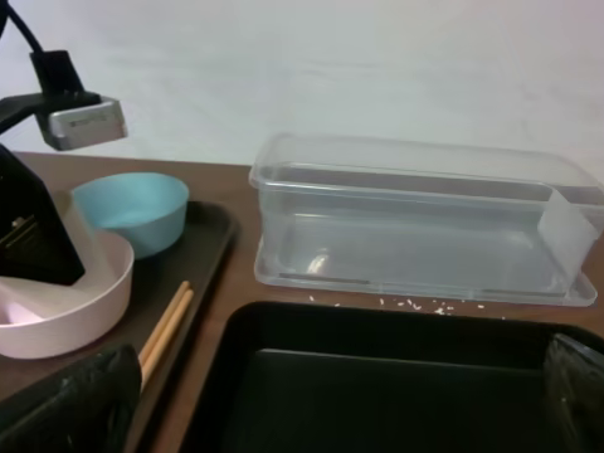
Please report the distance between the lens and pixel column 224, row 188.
About 56.0 centimeters.
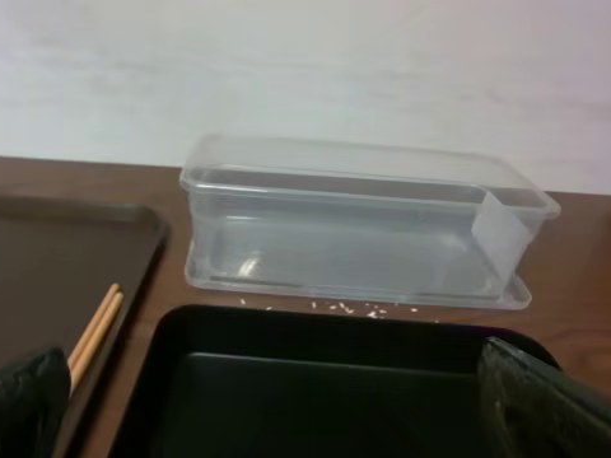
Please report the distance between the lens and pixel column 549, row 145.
About 63.1 centimeters.
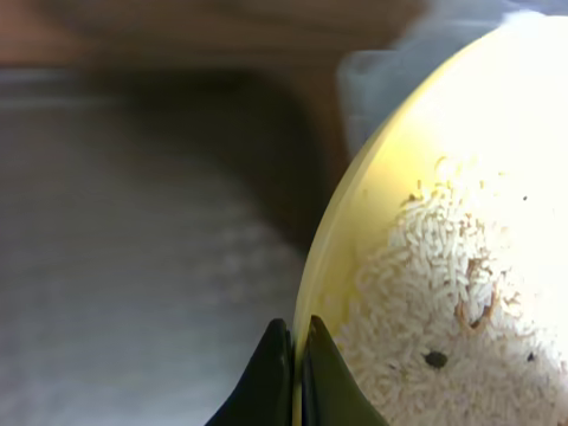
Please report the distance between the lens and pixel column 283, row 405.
About 6.2 centimeters.
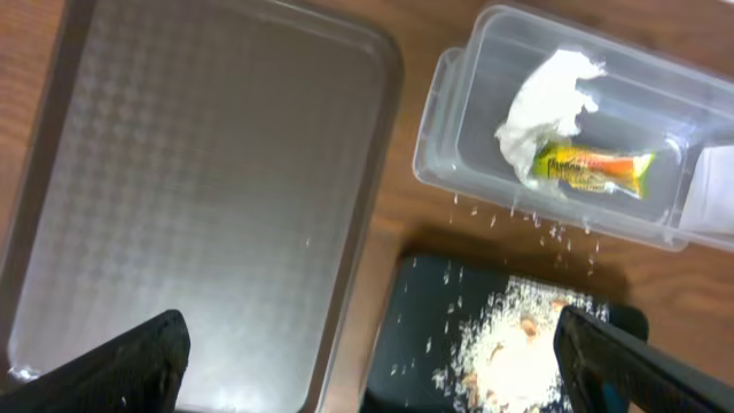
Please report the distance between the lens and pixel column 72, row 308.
About 33.6 centimeters.
